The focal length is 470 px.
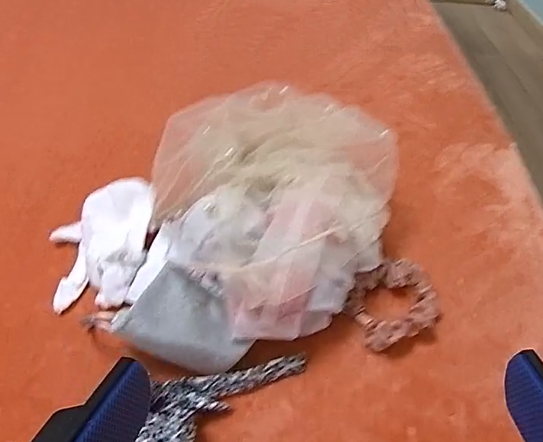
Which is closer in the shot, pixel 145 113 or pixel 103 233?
pixel 103 233

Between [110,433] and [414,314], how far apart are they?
25.3cm

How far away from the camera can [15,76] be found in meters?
0.625

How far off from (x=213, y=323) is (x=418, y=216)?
19.5 cm

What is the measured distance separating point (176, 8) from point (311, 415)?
676mm

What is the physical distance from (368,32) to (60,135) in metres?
0.427

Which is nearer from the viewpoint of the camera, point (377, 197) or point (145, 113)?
point (377, 197)

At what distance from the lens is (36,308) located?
1.143 ft

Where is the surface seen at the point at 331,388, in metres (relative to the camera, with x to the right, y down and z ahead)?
(0.037, 0.109, 0.290)

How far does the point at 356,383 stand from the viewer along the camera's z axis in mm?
289

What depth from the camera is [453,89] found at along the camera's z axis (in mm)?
511

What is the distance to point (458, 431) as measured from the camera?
257 millimetres

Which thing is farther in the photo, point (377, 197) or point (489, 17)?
point (489, 17)

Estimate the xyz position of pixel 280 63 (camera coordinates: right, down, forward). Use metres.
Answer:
(0.009, -0.196, 0.564)

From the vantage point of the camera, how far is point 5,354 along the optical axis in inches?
12.63

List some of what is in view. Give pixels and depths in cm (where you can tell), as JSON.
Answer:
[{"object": "pink scrunchie", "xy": [395, 307], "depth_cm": 32.7}, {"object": "orange bed", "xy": [18, 154], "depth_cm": 48.9}, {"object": "leopard-print band", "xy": [208, 390]}]

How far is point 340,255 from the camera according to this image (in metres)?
0.300

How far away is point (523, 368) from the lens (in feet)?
0.326
